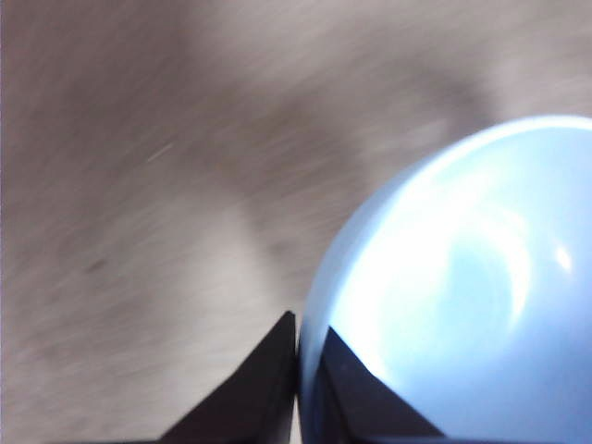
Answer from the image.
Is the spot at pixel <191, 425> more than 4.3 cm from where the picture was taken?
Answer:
Yes.
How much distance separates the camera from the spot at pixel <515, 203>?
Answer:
About 15.4 cm.
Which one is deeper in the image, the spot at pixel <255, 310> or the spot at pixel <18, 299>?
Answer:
The spot at pixel <255, 310>.
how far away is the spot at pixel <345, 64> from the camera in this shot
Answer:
About 18.2 cm.
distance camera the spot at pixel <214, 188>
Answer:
About 17.0 cm.
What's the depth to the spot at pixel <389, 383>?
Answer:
About 15.8 cm.
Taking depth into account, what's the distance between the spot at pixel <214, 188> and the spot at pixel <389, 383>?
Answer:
About 10.2 cm.
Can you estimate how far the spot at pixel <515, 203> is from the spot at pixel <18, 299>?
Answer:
About 18.4 cm.
